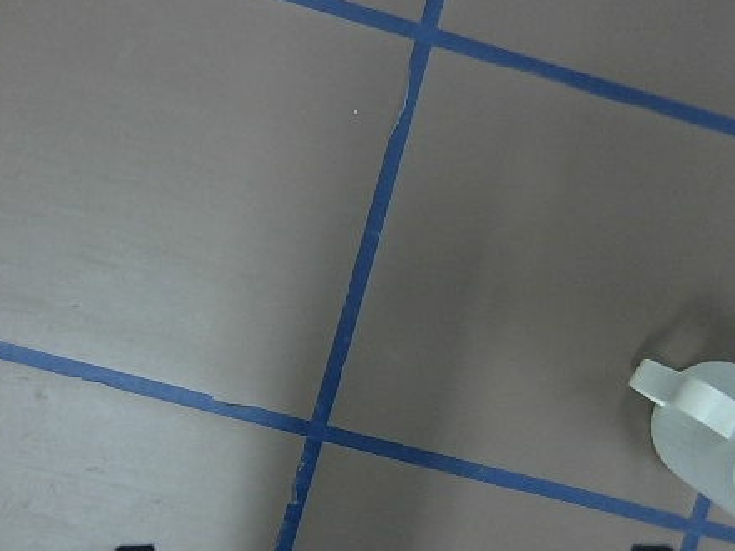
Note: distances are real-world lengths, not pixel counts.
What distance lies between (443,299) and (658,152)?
152 millimetres

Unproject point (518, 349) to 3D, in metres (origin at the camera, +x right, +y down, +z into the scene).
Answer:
(0.089, 0.044, 0.464)

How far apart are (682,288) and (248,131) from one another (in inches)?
10.72

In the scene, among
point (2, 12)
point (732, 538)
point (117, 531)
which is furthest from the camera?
point (732, 538)

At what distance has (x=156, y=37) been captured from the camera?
1.401ft

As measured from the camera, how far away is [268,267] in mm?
444

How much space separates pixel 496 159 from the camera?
453mm

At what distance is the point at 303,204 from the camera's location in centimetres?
44.3

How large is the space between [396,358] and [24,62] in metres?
0.268

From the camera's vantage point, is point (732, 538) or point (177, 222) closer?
point (177, 222)

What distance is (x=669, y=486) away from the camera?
0.482 meters

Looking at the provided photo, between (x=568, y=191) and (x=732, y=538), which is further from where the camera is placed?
(x=732, y=538)

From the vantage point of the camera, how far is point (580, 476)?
474 millimetres

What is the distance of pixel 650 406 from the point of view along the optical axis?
18.75 inches

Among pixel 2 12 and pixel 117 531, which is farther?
pixel 117 531

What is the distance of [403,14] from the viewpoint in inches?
17.36

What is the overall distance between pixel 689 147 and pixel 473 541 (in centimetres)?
26.6

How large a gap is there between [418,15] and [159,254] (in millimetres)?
200

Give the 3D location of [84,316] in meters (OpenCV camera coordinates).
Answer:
(-0.162, 0.023, 0.435)

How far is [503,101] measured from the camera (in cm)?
45.1

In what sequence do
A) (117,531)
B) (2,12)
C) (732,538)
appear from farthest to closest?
(732,538) > (117,531) > (2,12)

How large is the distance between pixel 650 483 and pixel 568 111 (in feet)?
0.755

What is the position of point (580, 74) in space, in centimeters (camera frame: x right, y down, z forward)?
(12.2, -11.6, 45.5)
